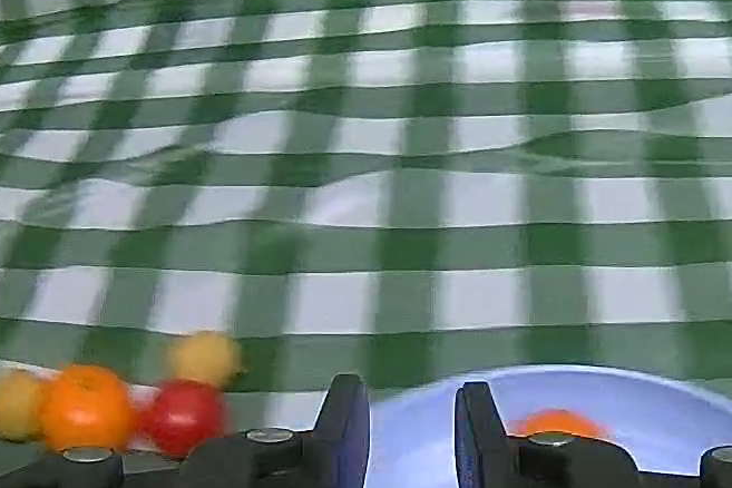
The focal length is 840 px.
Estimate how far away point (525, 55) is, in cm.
45.2
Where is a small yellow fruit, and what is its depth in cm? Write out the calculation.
Pixel: (199, 354)
Endpoints: (167, 350), (241, 364)
Apparent span = √((241 − 167)² + (364 − 350)²) = 75 px
True span ≈ 2.9 cm
Depth = focal length × true span ÷ apparent span = 840 × 2.9 ÷ 75 = 32.5 cm
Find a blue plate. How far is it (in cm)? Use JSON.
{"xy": [657, 420], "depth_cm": 25.7}
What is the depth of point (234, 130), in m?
0.428
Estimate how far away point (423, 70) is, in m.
0.452
